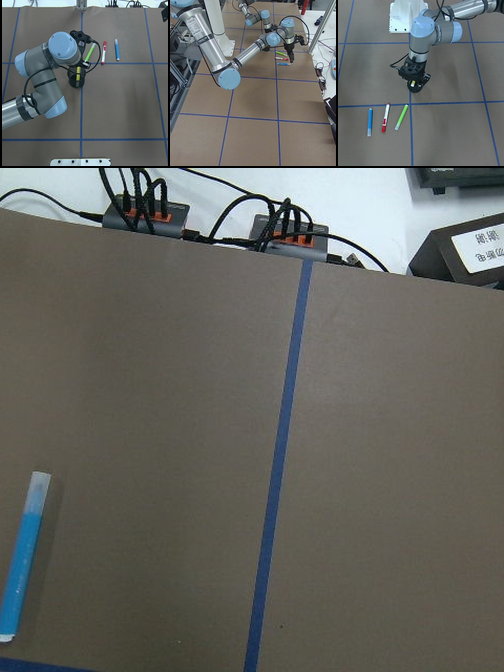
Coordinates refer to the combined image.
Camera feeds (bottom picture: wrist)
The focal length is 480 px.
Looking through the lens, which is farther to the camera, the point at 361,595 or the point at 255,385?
the point at 255,385

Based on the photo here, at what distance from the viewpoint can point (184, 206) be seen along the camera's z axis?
1.956 ft

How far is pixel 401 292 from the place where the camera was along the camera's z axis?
48.3cm

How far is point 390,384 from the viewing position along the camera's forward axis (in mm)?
457

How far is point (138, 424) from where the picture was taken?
43.2 centimetres

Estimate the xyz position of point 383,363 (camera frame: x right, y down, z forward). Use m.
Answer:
(0.125, -0.054, 0.462)

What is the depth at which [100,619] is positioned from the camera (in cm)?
39.0

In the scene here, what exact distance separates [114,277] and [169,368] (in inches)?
4.25

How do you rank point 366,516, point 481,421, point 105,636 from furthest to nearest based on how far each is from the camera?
1. point 481,421
2. point 366,516
3. point 105,636

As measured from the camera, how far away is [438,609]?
0.41 meters

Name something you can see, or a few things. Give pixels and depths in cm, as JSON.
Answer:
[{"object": "power strip", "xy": [175, 219], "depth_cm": 57.6}]

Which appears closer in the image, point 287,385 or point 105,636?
point 105,636

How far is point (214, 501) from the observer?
0.42 metres

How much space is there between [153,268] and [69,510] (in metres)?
0.24

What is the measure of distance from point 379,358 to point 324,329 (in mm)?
60

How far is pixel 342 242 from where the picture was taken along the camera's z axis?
0.60 meters

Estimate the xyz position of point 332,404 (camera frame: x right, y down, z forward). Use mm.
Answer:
(74, -14, 449)

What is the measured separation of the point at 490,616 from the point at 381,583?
95mm
